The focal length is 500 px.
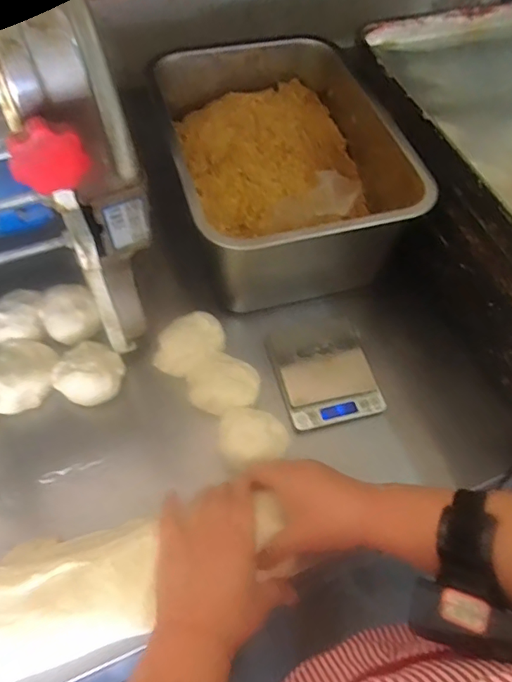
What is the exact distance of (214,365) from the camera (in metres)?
0.536

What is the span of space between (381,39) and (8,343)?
23.63 inches

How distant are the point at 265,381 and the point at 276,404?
0.033 m

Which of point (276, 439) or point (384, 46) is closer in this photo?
point (276, 439)

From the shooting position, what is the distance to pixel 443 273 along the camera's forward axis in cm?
59.7

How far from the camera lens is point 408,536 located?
0.369 meters

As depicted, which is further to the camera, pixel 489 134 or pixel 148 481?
pixel 148 481

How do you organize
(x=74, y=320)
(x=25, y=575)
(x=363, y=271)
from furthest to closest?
(x=363, y=271)
(x=74, y=320)
(x=25, y=575)

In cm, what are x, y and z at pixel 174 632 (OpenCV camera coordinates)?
(-5.8, 20.6, 35.7)

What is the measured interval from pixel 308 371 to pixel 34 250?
309mm

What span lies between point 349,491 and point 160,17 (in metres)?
0.818

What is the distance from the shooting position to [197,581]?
1.273ft

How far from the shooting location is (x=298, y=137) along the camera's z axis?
0.693 m

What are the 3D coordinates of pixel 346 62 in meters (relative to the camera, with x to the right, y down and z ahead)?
(0.116, -0.357, 0.648)

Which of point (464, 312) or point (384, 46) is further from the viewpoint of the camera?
point (384, 46)

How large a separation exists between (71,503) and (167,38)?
78.6 cm

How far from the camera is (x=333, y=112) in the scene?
0.709 metres

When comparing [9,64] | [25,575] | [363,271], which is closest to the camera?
[9,64]

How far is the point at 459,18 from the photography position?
690 millimetres

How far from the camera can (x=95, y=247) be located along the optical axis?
0.430m

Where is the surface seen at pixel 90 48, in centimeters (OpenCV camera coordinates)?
(-11.1, -19.7, 33.8)

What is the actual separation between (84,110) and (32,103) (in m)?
0.030

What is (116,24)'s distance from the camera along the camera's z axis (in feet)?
2.758
